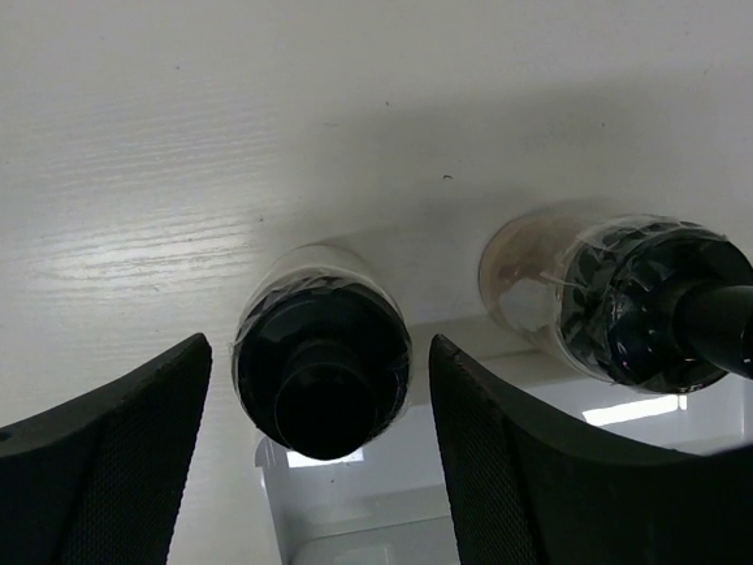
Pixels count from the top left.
The distance from the short dark bottle seen at <324, 348> to the black cap seen at <327, 404> is 17 mm.
The breadth of the black cap seen at <327, 404> is about 24 mm.
